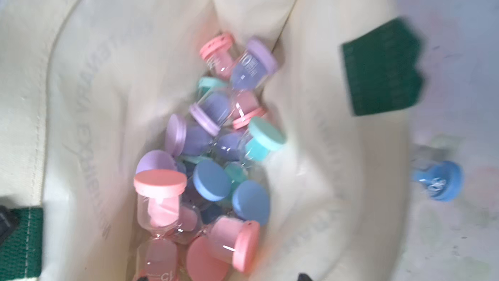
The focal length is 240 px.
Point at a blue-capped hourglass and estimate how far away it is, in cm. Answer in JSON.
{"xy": [437, 181], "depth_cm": 27.1}
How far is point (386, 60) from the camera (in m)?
0.114
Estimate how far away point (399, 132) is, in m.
0.116
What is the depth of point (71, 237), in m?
0.161
